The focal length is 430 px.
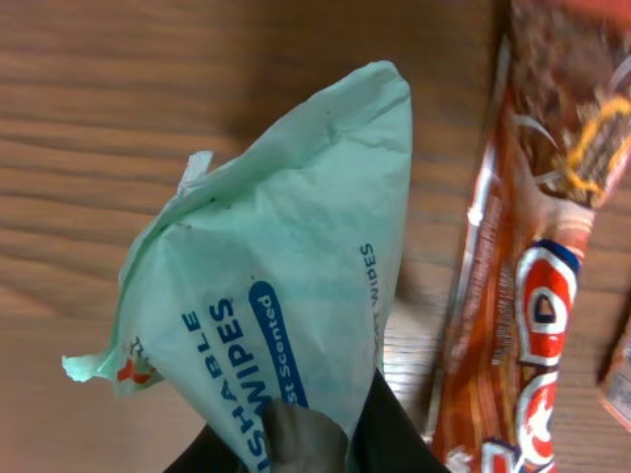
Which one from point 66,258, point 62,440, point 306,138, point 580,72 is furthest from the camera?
point 62,440

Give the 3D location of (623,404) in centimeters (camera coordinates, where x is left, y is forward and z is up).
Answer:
(-9.8, 13.6, -5.3)

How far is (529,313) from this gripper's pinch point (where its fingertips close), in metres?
0.068

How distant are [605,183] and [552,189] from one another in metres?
0.012

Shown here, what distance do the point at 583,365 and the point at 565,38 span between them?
0.355 feet

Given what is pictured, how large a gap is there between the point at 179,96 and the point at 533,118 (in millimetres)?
107

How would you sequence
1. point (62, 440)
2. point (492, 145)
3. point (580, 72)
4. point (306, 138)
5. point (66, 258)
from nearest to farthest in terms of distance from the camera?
point (306, 138), point (580, 72), point (492, 145), point (66, 258), point (62, 440)

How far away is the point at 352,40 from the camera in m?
0.131

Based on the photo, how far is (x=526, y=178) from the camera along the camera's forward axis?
0.119 meters

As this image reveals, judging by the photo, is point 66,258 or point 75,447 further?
point 75,447

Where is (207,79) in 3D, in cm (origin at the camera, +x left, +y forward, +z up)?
(3.5, 13.7, 5.1)

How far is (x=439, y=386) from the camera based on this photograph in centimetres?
15.5

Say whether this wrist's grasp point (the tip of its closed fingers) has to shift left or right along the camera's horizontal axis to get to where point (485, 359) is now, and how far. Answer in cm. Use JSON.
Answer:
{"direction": "right", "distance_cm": 5.6}

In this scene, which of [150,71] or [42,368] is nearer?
[150,71]

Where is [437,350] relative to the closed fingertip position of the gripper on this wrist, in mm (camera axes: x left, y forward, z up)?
(-47, 59, -7)

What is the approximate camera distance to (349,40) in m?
0.132

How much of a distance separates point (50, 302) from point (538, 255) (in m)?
0.170

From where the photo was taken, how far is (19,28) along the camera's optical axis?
0.452ft

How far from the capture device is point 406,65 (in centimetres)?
13.2

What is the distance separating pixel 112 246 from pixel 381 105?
4.48 inches

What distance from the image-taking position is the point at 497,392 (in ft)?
0.416

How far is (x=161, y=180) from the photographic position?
0.147m

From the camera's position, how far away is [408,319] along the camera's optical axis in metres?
0.152

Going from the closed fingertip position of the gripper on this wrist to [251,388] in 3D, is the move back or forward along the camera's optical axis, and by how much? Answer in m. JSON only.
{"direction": "back", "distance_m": 0.029}

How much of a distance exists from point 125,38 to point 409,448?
5.60 inches

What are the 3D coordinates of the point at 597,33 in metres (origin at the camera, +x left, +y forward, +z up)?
(-0.074, 0.113, 0.054)

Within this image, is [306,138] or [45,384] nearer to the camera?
[306,138]
